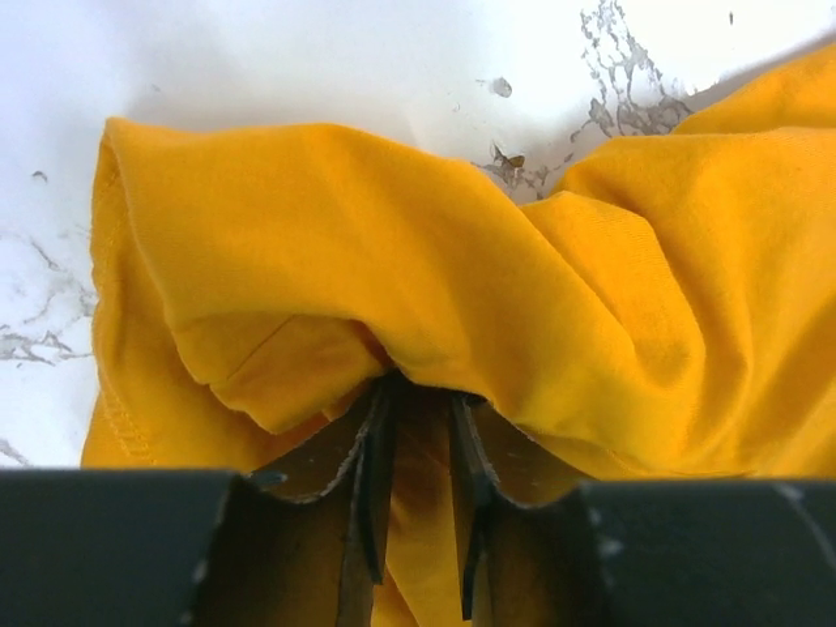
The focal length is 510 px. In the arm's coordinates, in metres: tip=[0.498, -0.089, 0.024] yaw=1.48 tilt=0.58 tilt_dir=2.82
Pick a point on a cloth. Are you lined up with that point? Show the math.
Cloth: at (640, 314)
Spot straight below the gripper: (419, 379)
Gap right in the picture ≈ 0.050 m
Gap up in the picture ≈ 0.027 m
Picture right, in the arm's axes = (cos(yaw), sin(yaw)) = (cos(1.48), sin(1.48)) = (0.091, 0.996)
Picture up, in the arm's axes = (-sin(yaw), cos(yaw)) = (-0.996, 0.091)
Move = gap right × picture right + gap up × picture up = 0.050 × (0.091, 0.996) + 0.027 × (-0.996, 0.091) = (-0.022, 0.052) m
Goal = tip + move = (0.498, -0.089) + (-0.022, 0.052) = (0.476, -0.037) m
Distance to move = √((-0.022)² + 0.052²) = 0.056 m
Lined up (within 0.02 m)? 0.056 ≥ 0.02, so no
